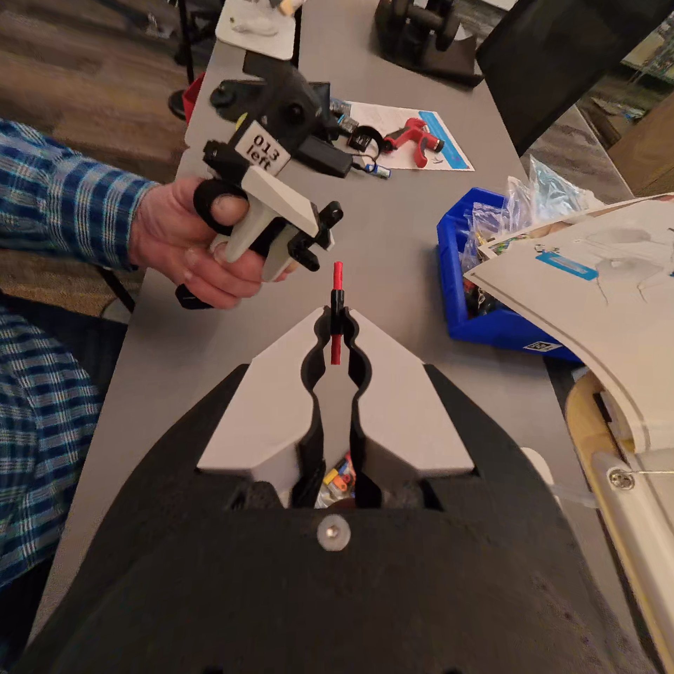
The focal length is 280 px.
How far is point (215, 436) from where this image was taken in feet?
0.23

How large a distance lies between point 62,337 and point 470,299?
508 mm

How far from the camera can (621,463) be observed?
182 mm

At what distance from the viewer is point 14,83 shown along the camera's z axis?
1289 millimetres

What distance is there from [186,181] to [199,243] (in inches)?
1.74

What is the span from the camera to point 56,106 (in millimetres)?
1294

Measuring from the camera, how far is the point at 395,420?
7.5 cm

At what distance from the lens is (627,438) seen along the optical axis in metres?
0.18

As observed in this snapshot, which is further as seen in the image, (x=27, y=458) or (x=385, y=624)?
(x=27, y=458)

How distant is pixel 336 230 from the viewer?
0.45 meters

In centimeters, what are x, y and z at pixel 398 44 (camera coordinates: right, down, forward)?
(16.5, -78.1, 75.5)

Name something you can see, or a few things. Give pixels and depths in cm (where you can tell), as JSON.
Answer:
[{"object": "grey table", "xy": [383, 226], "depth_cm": 48.5}, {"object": "black connector", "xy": [337, 302]}, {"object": "open instruction booklet", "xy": [583, 291], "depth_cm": 21.5}, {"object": "red axle", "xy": [337, 277], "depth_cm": 15.2}, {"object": "black beam", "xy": [317, 237], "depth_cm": 15.1}]

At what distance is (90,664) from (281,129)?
297 millimetres

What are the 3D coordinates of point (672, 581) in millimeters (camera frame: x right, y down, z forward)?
(184, 134, 155)

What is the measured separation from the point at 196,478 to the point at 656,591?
0.26 metres

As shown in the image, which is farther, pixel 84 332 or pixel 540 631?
pixel 84 332

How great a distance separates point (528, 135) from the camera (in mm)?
813

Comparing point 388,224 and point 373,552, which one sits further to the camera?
point 388,224
